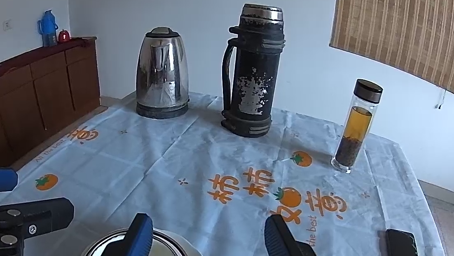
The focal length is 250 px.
Does the steel kettle at (162, 74) come in narrower than 20 cm? Answer: yes
which way does the steel kettle at (162, 74) need to move to get to the black jug at (260, 30)? left or right? Answer: right
In the image, does the black jug at (260, 30) appear up or down from the steel kettle at (162, 74)? Answer: up
